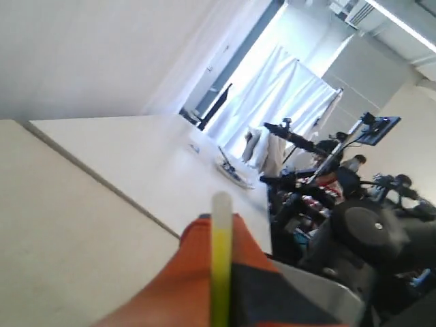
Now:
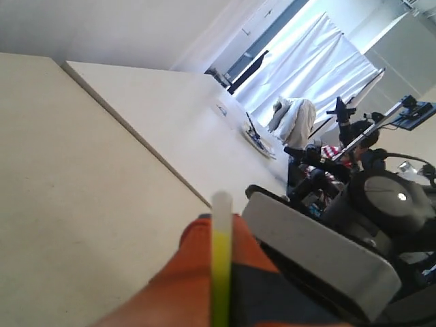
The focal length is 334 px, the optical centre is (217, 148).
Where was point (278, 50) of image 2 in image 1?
[241, 82]
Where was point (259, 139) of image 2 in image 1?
[234, 172]
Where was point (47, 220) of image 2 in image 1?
[21, 292]
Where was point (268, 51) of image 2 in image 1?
[232, 84]
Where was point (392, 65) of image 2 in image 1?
[350, 84]
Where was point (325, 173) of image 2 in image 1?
[303, 197]
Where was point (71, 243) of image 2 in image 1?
[48, 314]
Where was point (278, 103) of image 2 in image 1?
[249, 133]
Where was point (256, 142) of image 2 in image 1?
[232, 175]
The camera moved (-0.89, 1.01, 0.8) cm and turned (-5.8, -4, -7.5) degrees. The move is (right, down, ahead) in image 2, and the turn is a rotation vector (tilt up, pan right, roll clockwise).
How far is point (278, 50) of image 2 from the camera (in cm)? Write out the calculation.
Match in image 1: (241, 82)
Lens distortion: small
Without the rotation = (241, 82) rotated by (5.8, 4, 7.5) degrees = (276, 51)
Parallax in x = 276 - 278 = -2 px, too small to triangulate
Estimated depth ≈ 344.9 cm
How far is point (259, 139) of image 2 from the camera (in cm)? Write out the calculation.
Match in image 1: (234, 172)
Lens distortion: small
Without the rotation = (234, 172) rotated by (5.8, 4, 7.5) degrees = (256, 142)
Parallax in x = 256 - 259 = -3 px, too small to triangulate
Estimated depth ≈ 170.9 cm
